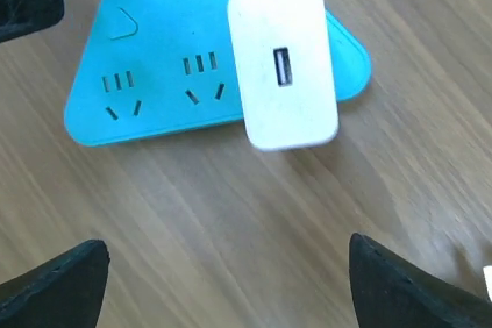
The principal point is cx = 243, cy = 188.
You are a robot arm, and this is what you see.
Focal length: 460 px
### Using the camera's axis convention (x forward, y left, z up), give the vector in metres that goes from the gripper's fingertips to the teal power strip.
(0.065, 0.035, 0.073)

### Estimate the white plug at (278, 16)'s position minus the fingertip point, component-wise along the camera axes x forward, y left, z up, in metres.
(-0.003, -0.016, 0.074)

